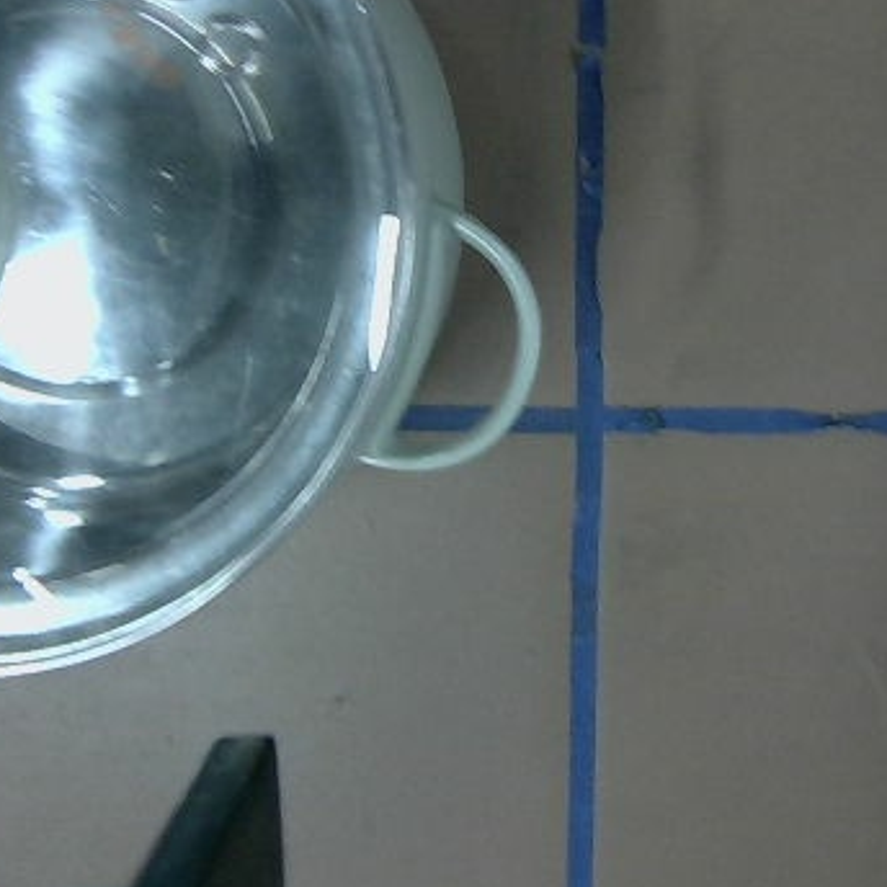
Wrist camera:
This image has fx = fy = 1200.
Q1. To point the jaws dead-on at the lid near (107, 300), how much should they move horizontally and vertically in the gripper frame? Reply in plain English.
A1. Shift 0.157 m left and 0.039 m up.

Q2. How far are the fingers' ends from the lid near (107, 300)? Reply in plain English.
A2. approx 0.289 m

